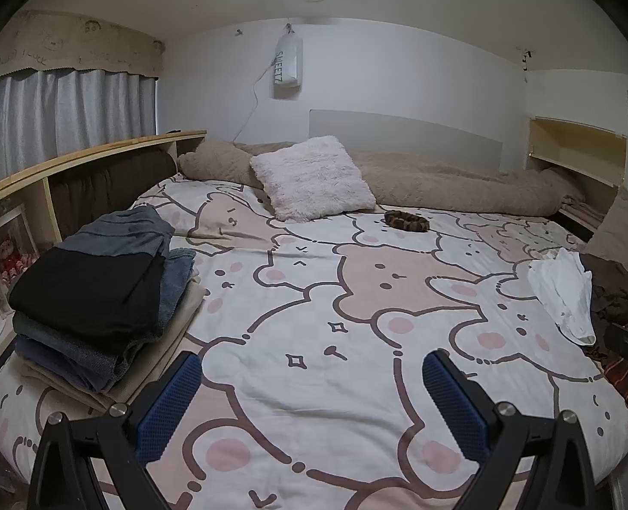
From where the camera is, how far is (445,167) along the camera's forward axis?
45.02 inches

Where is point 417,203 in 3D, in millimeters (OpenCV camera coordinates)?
(438, -226, 1056)

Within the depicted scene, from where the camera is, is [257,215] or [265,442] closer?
[265,442]

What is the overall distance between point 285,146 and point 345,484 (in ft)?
4.159

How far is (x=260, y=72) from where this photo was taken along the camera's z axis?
1119mm

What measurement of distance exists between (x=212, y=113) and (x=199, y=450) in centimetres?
147.2

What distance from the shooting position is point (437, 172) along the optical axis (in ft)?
3.693

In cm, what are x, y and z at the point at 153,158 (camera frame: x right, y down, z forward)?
(-61.6, -39.0, 84.0)

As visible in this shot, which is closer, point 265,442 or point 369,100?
point 265,442

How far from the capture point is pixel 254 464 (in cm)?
20.1

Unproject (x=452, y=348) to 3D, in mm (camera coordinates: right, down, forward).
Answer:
(221, 144, 359)

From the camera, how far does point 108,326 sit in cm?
21.9

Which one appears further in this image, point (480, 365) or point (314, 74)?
point (314, 74)

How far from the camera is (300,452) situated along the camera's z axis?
0.719 ft

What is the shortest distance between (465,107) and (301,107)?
0.920 metres

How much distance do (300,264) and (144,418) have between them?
561 mm

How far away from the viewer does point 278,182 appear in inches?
35.25

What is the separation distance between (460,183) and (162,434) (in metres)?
1.315

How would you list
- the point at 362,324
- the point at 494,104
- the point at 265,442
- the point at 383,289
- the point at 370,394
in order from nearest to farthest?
the point at 265,442 → the point at 370,394 → the point at 362,324 → the point at 383,289 → the point at 494,104

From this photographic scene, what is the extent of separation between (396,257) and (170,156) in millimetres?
987

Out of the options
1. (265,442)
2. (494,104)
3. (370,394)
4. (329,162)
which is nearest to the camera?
(265,442)

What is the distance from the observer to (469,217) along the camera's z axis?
3.253 feet

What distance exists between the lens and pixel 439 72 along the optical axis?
3.520 ft
